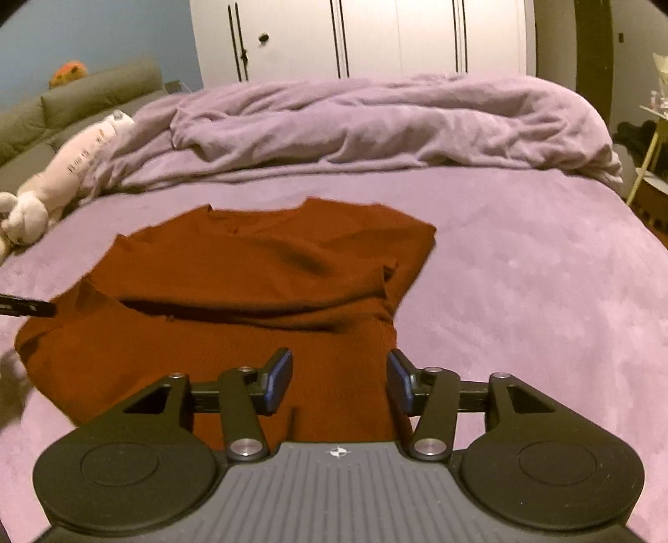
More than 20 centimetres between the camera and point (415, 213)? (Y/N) Y
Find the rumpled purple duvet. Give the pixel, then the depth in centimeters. (375, 125), 51.9 centimetres
